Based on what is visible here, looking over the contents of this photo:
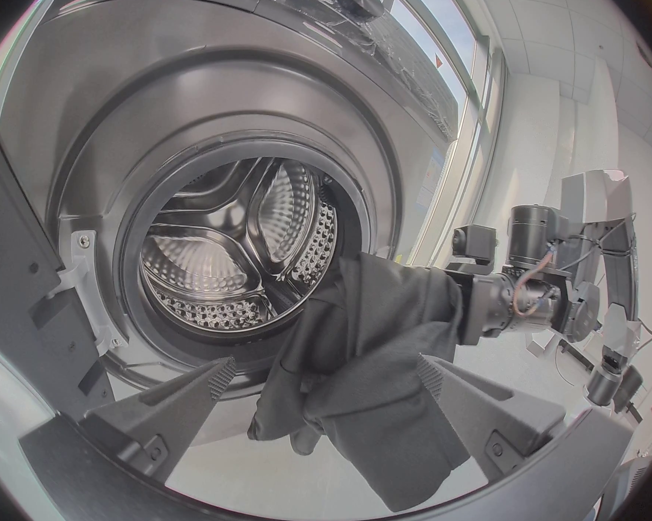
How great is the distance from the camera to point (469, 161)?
1499 millimetres

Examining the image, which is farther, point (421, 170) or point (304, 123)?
point (421, 170)

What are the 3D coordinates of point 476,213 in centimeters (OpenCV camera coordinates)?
(168.9, -52.9, 179.0)

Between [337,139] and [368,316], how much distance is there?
0.18 meters

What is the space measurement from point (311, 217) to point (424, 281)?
1.521 ft

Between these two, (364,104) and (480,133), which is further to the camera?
(480,133)

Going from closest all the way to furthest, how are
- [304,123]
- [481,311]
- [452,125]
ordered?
[481,311]
[304,123]
[452,125]

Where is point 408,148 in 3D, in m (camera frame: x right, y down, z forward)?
(0.117, -0.159, 0.238)

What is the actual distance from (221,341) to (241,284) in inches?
10.85

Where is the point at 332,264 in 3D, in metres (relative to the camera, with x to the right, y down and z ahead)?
(0.013, 0.007, 0.368)

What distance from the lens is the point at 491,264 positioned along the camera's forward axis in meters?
0.14

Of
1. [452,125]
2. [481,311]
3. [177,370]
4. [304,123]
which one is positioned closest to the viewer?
[481,311]

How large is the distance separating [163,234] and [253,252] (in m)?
0.23

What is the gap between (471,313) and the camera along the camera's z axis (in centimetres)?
10.8

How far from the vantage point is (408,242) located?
36.0 cm

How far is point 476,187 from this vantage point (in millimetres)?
1630

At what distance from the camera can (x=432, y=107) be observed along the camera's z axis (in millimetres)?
215

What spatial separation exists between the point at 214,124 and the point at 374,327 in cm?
19.3

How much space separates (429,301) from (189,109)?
22.5 cm

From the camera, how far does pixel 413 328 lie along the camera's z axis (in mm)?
119

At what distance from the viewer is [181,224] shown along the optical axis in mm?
365

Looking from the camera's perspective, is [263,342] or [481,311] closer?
[481,311]

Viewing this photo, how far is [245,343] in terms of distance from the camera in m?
0.31
